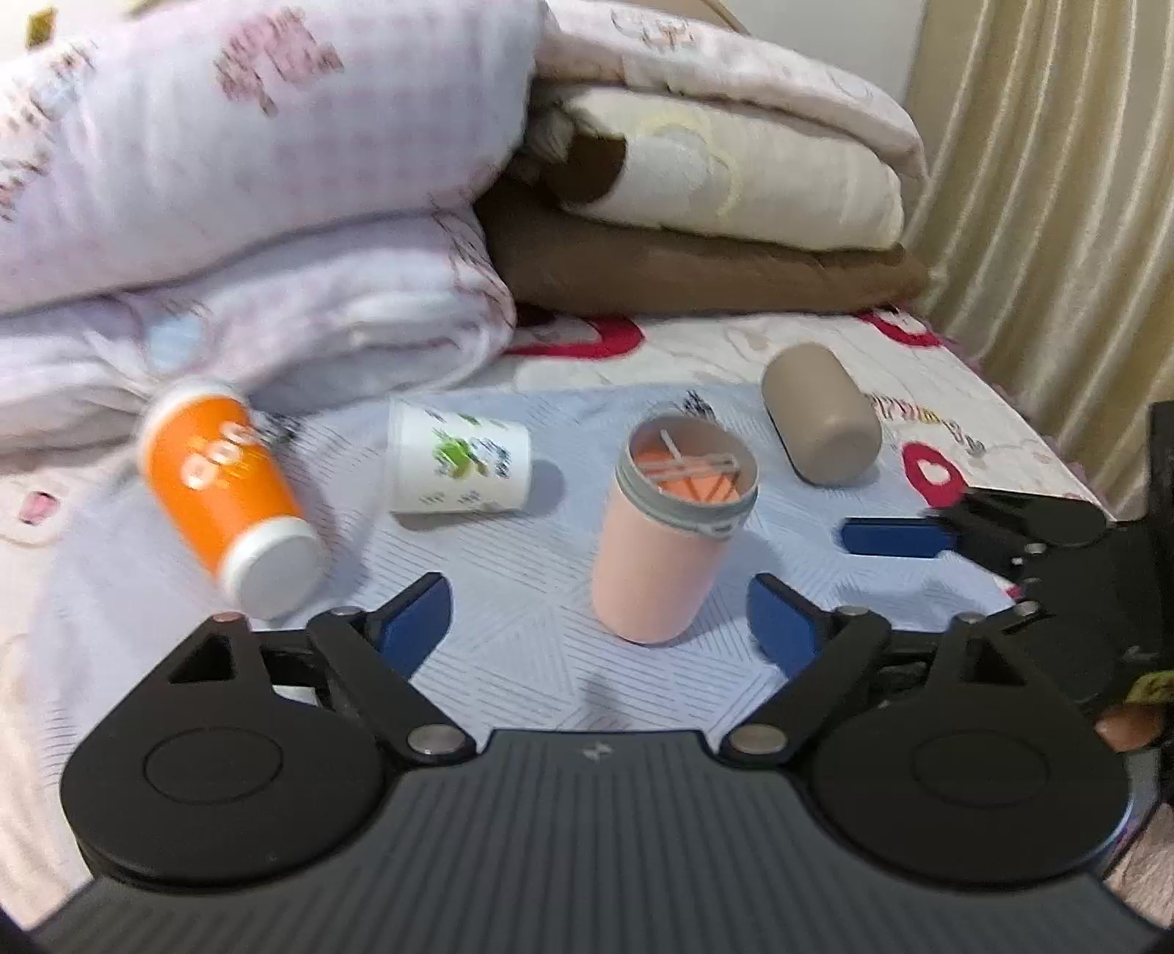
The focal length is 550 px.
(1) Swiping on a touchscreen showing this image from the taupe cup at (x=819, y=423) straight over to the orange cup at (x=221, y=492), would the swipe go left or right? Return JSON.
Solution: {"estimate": "left"}
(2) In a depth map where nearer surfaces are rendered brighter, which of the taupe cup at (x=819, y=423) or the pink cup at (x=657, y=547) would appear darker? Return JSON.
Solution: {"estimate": "the taupe cup"}
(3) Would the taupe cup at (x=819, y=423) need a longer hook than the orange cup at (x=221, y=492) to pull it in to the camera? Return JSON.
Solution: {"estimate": "yes"}
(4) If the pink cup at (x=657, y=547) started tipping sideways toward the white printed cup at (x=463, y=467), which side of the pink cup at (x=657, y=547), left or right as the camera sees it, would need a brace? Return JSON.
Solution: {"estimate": "left"}
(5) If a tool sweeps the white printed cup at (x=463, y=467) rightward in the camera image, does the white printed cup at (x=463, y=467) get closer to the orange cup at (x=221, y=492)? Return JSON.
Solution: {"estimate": "no"}
